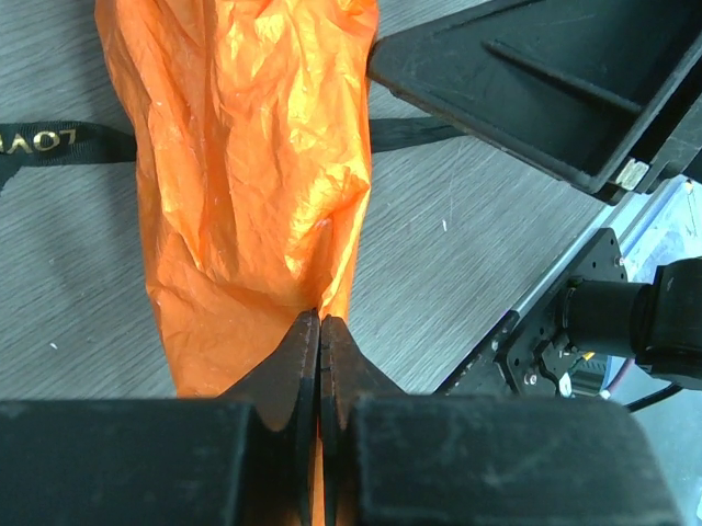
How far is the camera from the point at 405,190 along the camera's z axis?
320 millimetres

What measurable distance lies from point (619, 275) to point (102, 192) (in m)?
0.467

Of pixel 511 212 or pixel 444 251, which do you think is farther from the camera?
pixel 511 212

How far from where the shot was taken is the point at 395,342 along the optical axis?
31.8 centimetres

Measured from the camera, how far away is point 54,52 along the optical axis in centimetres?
19.5

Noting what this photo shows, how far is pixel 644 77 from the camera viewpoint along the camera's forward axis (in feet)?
0.464

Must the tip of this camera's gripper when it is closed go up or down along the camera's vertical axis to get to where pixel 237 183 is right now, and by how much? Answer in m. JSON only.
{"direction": "up", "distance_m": 0.042}

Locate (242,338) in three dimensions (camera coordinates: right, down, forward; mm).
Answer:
(-34, 24, 148)

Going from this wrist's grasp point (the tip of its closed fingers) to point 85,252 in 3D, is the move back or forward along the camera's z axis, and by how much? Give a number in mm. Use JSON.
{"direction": "forward", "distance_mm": 55}

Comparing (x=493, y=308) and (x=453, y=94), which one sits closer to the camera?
(x=453, y=94)

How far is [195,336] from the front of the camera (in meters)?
0.151

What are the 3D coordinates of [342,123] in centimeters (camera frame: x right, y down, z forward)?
(-0.3, -4.1, 13.8)

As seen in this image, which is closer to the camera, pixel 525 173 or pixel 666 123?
pixel 666 123

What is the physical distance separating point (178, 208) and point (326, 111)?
0.181 feet

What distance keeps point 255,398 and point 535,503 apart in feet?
0.186

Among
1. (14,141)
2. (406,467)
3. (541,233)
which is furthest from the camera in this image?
(541,233)

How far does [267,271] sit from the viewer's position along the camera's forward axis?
0.136 m

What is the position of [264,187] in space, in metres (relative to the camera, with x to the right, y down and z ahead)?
(-0.025, -0.022, 0.135)

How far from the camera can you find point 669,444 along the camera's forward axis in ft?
1.924

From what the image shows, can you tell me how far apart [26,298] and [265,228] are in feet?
0.420

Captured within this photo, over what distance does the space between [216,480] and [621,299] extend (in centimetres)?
41.7

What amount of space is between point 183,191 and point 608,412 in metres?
0.137

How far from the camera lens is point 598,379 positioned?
460 millimetres

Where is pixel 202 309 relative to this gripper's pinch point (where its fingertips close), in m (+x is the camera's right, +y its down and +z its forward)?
(-0.037, -0.004, 0.001)

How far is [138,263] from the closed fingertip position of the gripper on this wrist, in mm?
115

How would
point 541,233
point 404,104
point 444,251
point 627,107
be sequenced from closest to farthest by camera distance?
point 627,107 → point 404,104 → point 444,251 → point 541,233

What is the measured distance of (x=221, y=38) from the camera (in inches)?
5.13
